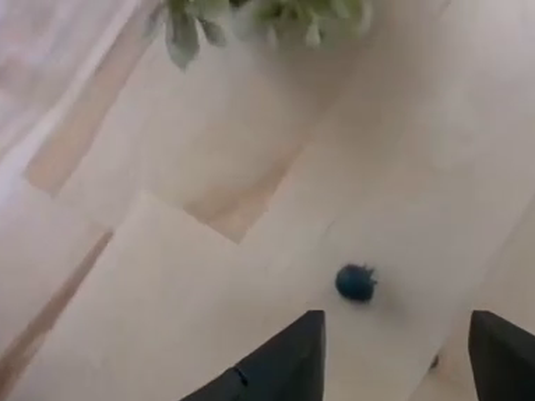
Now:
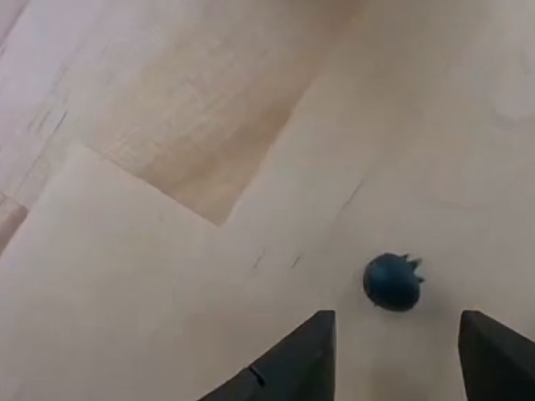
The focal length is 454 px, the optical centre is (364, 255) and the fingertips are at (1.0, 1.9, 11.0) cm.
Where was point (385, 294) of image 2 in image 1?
[350, 292]
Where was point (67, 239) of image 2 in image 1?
[137, 254]
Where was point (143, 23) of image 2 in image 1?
[192, 108]
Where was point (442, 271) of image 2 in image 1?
[392, 275]
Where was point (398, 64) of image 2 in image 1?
[366, 131]
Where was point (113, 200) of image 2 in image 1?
[168, 228]
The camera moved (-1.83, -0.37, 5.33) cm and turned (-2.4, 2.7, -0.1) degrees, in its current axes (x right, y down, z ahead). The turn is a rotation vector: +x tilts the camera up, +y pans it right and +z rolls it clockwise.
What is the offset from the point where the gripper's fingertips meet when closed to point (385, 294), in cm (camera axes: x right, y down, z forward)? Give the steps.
Same point in image 1: (350, 292)
Lens distortion: small
With the camera's turn undone = (350, 292) rotated by (2.4, -2.7, 0.1) degrees = (329, 273)
Parallax in x = 329 - 385 = -56 px
Pixels from centre = 329 - 364 = -35 px
Depth = (focal length · move right - pixels from centre · move ahead) / parallax = (454 · (-1.83) - (-35) · 5.33) / (-56) = (-830.82 - (-186.55)) / (-56) = -644.27 / (-56) = 11.5 cm
Right of the camera = (x - centre x) · depth / focal length = (385 - 364) · 11.5 / 454 = 0.5 cm
Down from the camera = (y - centre y) · depth / focal length = (294 - 255) · 11.5 / 454 = 1.0 cm
From the fingertips = (right, down, depth) - fingertips = (0.5, 1.0, 11.5) - (1.0, 1.9, 11.0) = (-0.5, -0.9, 0.5) cm
Between the fingers? maybe
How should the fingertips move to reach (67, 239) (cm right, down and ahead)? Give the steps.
Same point in image 1: (137, 254)
Lens distortion: small
With the camera's turn undone = (137, 254) rotated by (2.4, -2.7, 0.1) degrees = (109, 234)
Parallax in x = 109 - 67 = 42 px
Pixels from centre = 109 - 364 = -255 px
Depth = (focal length · move right - pixels from centre · move ahead) / parallax = (454 · (-1.83) - (-255) · 5.33) / 42 = (-830.82 - (-1359.15)) / 42 = 528.33 / 42 = 12.6 cm
Right of the camera = (x - centre x) · depth / focal length = (67 - 364) · 12.6 / 454 = -8.2 cm
Down from the camera = (y - centre y) · depth / focal length = (239 - 255) · 12.6 / 454 = -0.4 cm
From the fingertips = (right, down, depth) - fingertips = (-8.2, -0.4, 12.6) - (1.0, 1.9, 11.0) = (-9.2, -2.3, 1.6) cm
Between the fingers? no
